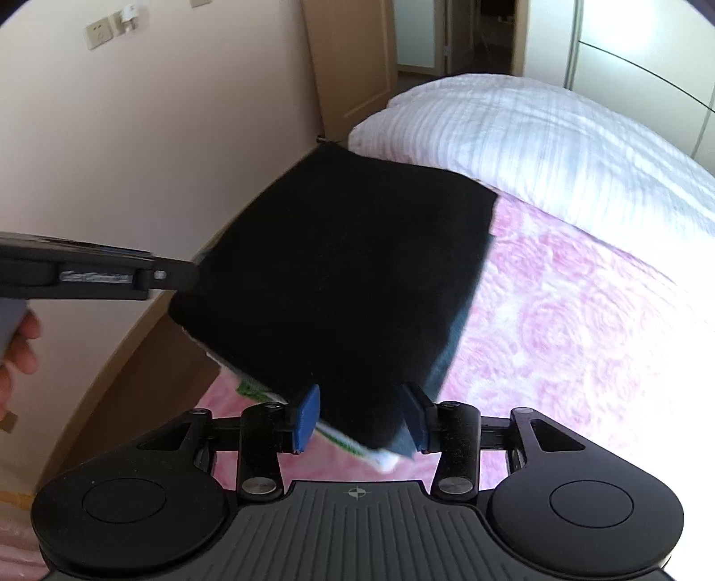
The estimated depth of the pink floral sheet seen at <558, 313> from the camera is 434 mm.
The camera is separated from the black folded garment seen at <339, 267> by 258 mm.
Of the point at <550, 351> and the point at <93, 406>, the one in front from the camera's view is the point at <550, 351>.
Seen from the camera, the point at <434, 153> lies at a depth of 572 mm.
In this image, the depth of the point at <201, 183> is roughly 1097 mm.
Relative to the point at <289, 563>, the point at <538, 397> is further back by 328 mm.
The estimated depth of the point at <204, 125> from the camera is 977 mm.
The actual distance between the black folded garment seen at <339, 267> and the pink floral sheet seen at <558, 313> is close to 362 mm.
